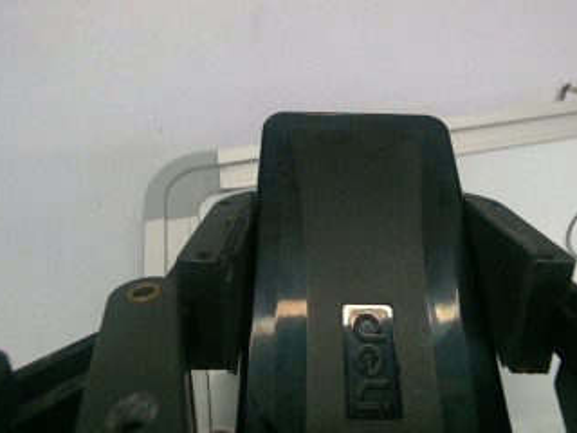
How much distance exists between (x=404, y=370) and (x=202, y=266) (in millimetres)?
39

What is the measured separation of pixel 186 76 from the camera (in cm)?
18.2

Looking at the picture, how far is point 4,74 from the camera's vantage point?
7.41 inches

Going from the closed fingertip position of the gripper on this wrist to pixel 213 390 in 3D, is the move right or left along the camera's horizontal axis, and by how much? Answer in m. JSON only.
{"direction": "left", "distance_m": 0.035}

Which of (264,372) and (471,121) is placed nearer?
(264,372)

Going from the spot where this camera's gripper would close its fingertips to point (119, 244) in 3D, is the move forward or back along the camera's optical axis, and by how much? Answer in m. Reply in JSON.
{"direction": "forward", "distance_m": 0.029}

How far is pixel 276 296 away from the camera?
72mm

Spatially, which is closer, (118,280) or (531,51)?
(118,280)

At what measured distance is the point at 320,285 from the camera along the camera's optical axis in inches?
2.85

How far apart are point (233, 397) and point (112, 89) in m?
0.147

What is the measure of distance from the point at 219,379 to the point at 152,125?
0.369 feet

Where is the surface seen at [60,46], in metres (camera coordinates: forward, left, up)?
(0.198, 0.111, 0.083)

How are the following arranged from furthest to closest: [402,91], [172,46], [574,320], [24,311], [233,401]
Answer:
[172,46]
[402,91]
[24,311]
[233,401]
[574,320]

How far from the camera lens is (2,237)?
14.3 centimetres

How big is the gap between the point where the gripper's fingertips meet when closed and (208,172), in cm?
5.4

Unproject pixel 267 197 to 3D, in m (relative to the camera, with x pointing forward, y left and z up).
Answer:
(0.081, 0.004, 0.004)

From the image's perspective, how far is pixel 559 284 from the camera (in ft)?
0.198

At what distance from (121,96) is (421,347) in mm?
165

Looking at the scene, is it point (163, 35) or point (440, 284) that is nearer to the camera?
point (440, 284)

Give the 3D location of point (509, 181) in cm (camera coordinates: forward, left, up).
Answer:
(13.1, -7.7, 1.2)

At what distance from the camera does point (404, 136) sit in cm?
8.6

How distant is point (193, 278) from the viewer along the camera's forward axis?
0.209 feet

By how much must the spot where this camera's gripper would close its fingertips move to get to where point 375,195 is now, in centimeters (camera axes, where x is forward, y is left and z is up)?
(-3.1, -0.1, 0.6)

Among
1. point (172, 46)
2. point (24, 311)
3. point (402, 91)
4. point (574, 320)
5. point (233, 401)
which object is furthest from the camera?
point (172, 46)

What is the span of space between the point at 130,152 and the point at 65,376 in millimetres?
113

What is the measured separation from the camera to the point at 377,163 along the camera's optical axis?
3.26 inches

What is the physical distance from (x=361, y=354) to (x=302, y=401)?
0.042 feet
